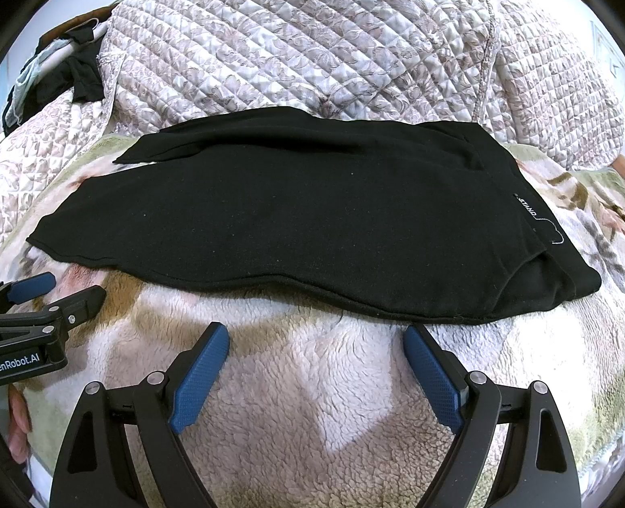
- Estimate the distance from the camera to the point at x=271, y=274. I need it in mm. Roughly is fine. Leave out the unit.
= 117
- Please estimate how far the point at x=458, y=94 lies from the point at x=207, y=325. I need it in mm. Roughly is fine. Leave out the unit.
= 514
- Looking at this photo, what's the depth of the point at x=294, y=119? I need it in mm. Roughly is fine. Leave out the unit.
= 333
